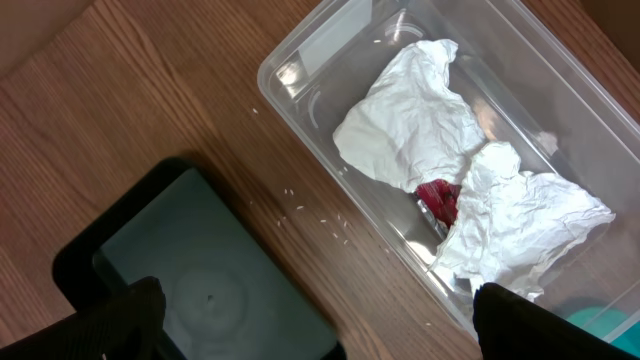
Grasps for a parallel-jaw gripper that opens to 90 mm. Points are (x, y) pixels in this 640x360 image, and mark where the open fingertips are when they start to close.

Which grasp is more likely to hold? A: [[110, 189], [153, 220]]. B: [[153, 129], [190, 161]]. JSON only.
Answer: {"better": "A", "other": "slips"}

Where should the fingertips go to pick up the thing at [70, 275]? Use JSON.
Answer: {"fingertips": [[108, 203], [135, 226]]}

